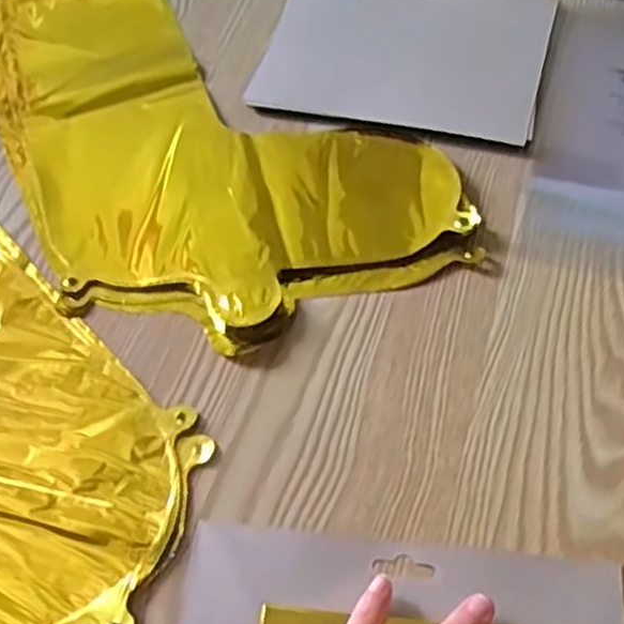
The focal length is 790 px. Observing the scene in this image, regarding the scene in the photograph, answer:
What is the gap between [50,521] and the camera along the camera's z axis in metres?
0.381

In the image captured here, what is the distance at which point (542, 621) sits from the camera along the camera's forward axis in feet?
1.122

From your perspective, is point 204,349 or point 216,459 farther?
point 204,349

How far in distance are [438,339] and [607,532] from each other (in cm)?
13.2

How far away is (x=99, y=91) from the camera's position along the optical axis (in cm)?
58.9

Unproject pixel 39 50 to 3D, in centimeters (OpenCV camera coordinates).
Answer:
(-20.9, -20.0, 61.0)

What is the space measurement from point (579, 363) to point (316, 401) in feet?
0.466

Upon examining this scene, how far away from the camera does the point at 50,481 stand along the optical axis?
391 millimetres

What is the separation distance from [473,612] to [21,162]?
1.367 feet

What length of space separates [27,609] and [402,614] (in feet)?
0.565

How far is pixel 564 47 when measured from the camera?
58.2 centimetres

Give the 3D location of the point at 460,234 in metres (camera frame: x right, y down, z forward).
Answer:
(0.089, -0.046, 0.475)

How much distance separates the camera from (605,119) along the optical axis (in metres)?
0.540

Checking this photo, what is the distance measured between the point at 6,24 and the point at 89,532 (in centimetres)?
44.4

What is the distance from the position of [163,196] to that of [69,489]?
20.5 cm

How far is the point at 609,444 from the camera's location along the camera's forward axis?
0.392m

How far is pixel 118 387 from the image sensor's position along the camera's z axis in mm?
424

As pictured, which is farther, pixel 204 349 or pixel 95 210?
pixel 95 210

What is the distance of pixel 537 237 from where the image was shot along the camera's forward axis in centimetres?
47.8

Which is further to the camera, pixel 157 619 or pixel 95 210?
pixel 95 210

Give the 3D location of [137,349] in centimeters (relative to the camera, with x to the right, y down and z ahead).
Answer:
(-9.9, 2.1, 44.6)

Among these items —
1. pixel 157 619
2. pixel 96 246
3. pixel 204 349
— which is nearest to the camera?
pixel 157 619

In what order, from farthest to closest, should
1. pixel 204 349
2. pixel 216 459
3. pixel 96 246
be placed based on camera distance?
1. pixel 96 246
2. pixel 204 349
3. pixel 216 459
